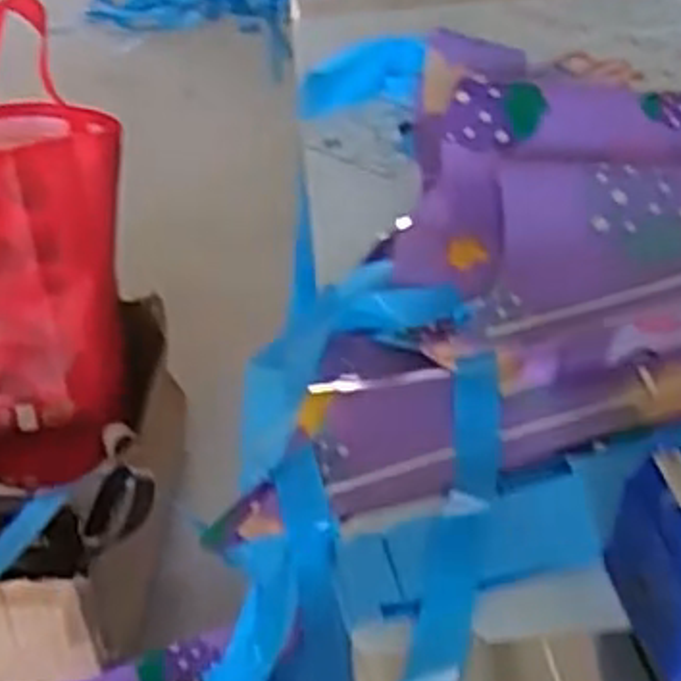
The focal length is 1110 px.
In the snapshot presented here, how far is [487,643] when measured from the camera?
49.6 cm

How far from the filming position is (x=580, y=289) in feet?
2.092

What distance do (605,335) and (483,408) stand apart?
3.21 inches

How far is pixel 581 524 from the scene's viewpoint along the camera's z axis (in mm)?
528

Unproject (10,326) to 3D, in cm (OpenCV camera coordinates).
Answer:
(-32.7, -1.5, 109.7)

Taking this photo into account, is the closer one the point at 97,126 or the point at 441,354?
the point at 441,354

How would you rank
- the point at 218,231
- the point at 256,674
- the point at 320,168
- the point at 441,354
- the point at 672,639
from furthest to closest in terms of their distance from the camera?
the point at 218,231 → the point at 256,674 → the point at 320,168 → the point at 441,354 → the point at 672,639

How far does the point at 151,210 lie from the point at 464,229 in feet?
3.469

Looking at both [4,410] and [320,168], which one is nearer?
[320,168]

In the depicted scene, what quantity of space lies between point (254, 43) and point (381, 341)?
1.667 meters

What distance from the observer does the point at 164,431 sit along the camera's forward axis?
1167mm

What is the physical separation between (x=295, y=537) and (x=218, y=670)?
18.13 inches

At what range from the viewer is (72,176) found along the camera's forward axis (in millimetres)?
1042

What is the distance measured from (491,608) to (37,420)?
2.333 feet

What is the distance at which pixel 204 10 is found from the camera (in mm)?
2246

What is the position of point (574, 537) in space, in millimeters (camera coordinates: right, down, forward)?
(109, 91, 524)

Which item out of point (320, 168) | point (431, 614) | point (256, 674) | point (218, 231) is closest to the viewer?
point (431, 614)

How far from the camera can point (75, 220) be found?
1.060 metres

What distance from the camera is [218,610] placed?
1117mm

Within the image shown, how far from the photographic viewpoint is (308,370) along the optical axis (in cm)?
64.8

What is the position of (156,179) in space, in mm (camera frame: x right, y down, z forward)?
(-280, -246, 1670)

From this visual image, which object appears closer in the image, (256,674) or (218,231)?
(256,674)

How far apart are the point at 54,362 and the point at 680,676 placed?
0.801 m
